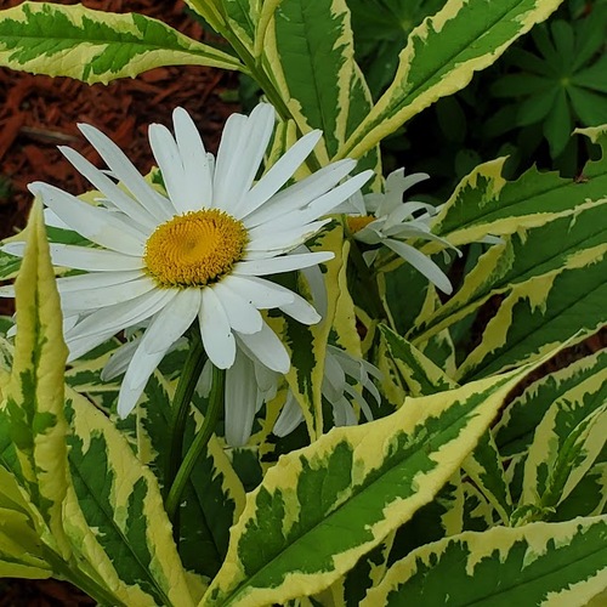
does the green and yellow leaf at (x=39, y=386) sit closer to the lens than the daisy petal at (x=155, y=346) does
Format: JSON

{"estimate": true}

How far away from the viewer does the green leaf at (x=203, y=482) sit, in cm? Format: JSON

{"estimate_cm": 36.0}

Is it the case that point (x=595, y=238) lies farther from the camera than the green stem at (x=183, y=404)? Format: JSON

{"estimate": true}

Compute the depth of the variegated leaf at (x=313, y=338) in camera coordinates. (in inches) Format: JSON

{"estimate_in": 12.2}

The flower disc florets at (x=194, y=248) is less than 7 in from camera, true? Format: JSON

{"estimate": false}

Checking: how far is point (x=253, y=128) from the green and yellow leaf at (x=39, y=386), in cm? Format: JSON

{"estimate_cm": 11.5}

